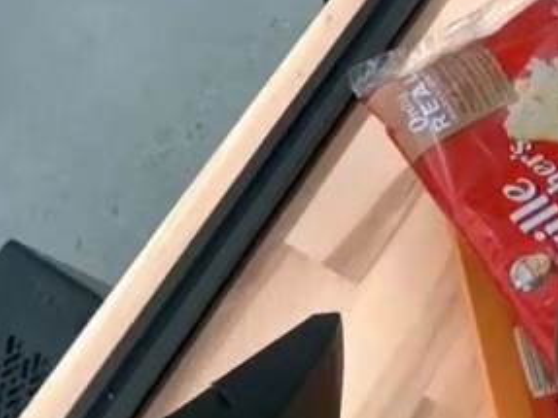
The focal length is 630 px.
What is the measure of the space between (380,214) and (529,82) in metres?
0.091

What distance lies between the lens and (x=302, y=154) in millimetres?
287

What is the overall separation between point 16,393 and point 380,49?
17.28 inches

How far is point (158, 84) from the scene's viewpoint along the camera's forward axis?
4.073ft

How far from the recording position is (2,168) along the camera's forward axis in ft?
4.107

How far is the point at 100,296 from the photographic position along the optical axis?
0.580 meters

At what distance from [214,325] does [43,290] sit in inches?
14.40

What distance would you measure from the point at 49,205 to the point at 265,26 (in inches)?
20.16

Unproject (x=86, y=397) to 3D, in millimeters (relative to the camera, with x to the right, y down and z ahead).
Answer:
(-78, 78, 273)

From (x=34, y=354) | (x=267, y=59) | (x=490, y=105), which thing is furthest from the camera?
(x=267, y=59)

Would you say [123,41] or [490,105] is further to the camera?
[123,41]

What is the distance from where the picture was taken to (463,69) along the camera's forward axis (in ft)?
0.735

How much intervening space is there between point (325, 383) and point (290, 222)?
0.195m

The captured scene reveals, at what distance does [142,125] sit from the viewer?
1217 millimetres

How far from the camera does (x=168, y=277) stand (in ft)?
0.919

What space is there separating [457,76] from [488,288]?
8.3cm

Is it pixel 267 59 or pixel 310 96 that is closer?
pixel 310 96

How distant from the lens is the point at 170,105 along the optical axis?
1220 millimetres

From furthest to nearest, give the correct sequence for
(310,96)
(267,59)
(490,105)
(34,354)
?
(267,59)
(34,354)
(310,96)
(490,105)

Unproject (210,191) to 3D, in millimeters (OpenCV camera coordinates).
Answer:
(-29, -8, 289)

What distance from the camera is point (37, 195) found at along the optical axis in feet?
3.988

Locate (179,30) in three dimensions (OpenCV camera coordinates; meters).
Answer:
(-0.184, -0.345, 1.274)
